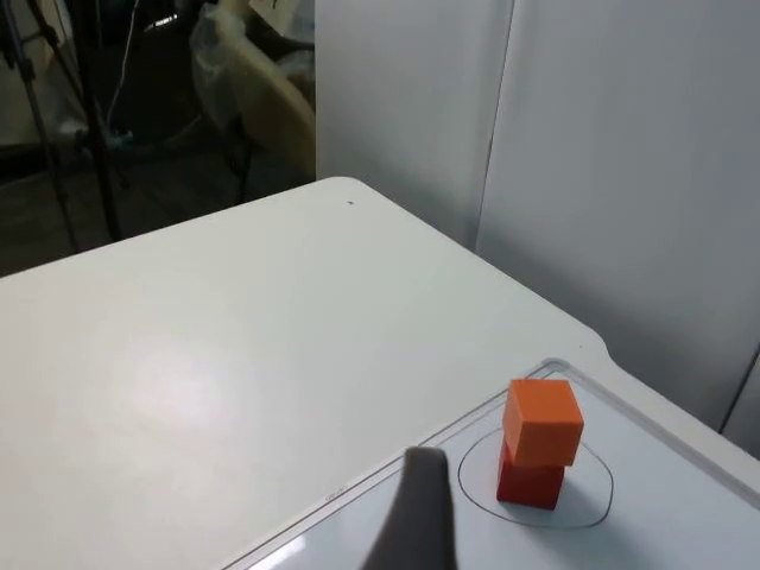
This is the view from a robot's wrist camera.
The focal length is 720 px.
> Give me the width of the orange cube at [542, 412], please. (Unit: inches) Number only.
2.6
